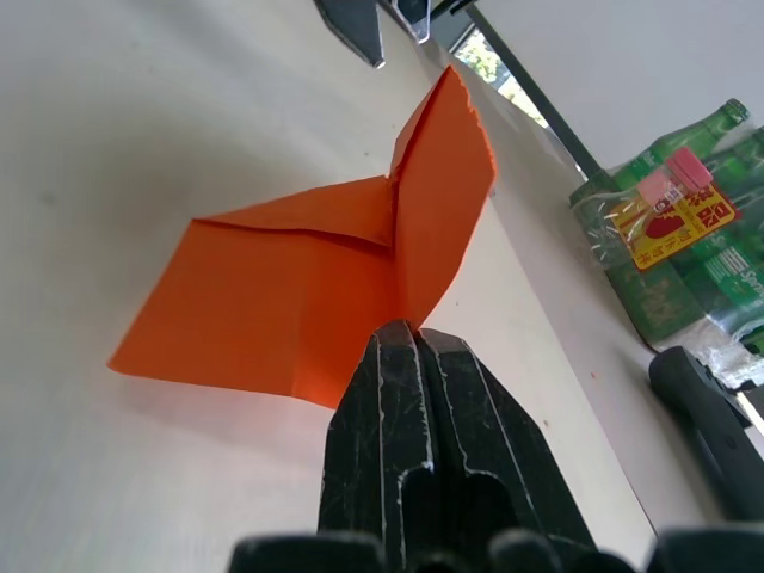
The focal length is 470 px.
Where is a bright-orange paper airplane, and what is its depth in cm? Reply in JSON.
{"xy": [308, 251], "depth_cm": 14.9}
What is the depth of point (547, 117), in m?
0.930
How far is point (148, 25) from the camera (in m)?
0.207
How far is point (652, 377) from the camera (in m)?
0.359
